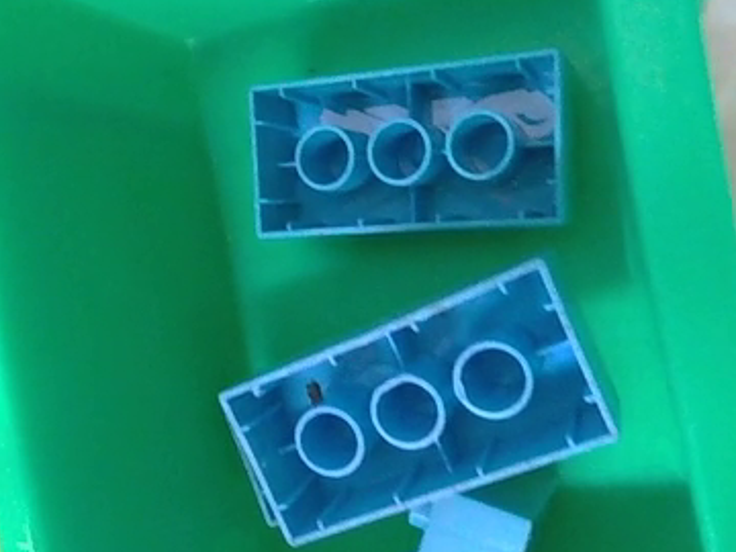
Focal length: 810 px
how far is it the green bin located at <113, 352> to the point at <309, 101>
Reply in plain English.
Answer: It comes to 6.6 cm.
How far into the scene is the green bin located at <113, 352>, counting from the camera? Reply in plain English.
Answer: Approximately 15.6 cm.
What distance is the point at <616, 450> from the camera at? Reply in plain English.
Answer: It's roughly 17.1 cm from the lens.
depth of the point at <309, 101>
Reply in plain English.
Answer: That's 17.1 cm.
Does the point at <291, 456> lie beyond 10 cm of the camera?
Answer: Yep
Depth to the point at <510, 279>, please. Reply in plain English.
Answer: Around 13.1 cm.
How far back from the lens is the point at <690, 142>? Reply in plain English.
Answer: Roughly 9.3 cm from the viewpoint.
